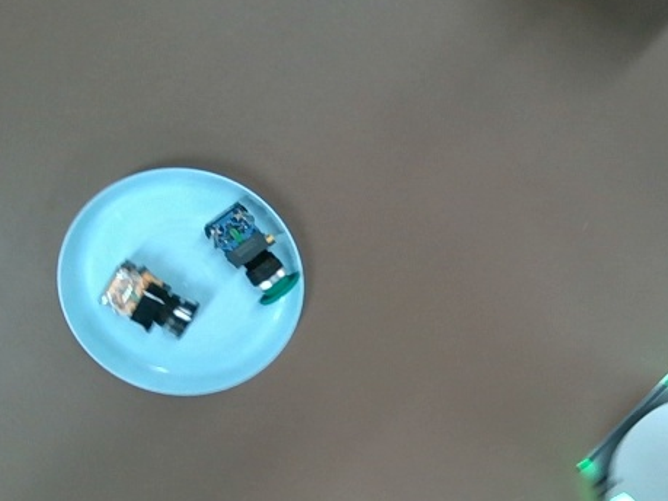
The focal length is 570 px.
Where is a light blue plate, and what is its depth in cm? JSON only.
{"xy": [149, 217], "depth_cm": 43.2}
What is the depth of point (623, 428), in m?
0.620
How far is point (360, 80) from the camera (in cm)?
43.7
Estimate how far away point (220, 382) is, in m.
0.479
